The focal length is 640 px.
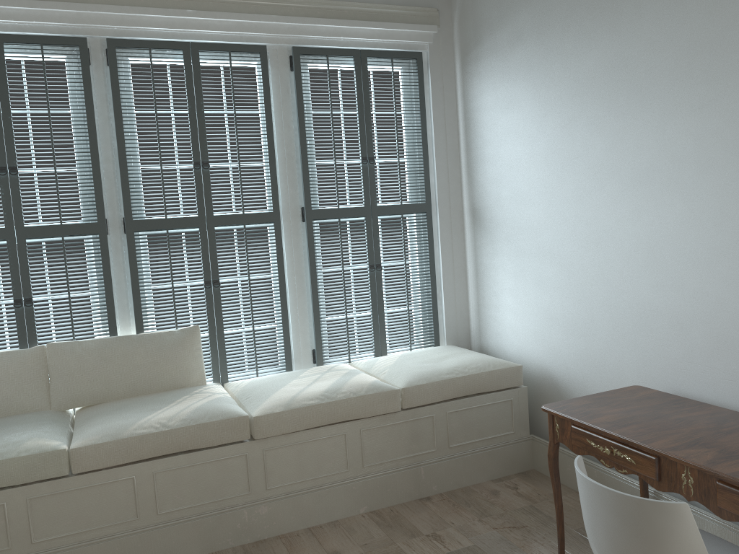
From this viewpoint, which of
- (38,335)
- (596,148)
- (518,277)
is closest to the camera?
(596,148)

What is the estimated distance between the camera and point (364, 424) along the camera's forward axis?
3.26m

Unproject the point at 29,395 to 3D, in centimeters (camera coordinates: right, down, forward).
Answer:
(-170, 59, 320)

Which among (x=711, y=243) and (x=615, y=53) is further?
(x=615, y=53)

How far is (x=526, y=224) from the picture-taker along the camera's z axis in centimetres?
367

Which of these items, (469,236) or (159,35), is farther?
(469,236)

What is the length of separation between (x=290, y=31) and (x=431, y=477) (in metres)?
2.67

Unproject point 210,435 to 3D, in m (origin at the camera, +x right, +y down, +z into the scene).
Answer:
(-0.73, 0.73, 2.95)

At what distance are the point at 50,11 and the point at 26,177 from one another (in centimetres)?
86

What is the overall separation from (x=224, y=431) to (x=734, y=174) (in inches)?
94.9

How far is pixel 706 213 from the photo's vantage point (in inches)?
102

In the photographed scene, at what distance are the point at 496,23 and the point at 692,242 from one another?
5.98ft

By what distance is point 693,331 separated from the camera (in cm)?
270

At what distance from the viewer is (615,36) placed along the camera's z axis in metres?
2.93

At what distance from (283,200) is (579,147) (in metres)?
1.70

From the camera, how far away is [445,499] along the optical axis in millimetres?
3369

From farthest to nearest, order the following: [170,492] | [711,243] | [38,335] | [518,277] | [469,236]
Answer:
[469,236] → [518,277] → [38,335] → [170,492] → [711,243]

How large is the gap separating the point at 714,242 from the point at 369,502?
203 cm

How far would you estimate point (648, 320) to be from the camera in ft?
9.57

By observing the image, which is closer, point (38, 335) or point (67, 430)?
point (67, 430)

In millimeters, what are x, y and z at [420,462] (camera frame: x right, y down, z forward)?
(270, 981, 3392)

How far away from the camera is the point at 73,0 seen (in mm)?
3318

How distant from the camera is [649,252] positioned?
9.42ft
